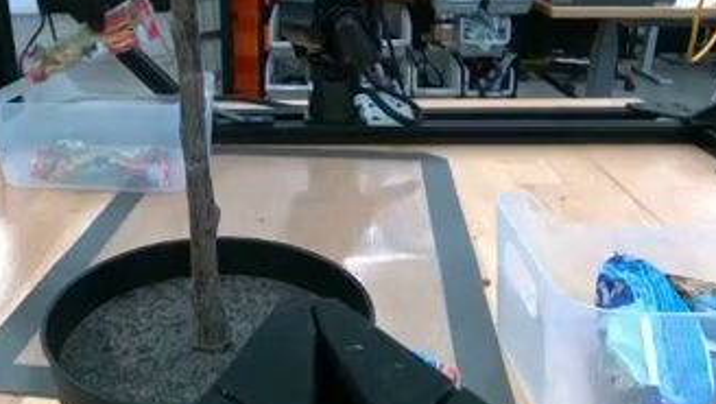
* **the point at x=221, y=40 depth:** 2.492 m.
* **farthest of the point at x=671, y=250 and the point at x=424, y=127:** The point at x=424, y=127.
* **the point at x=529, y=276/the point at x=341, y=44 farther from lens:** The point at x=341, y=44.
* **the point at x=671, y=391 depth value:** 0.319 m.
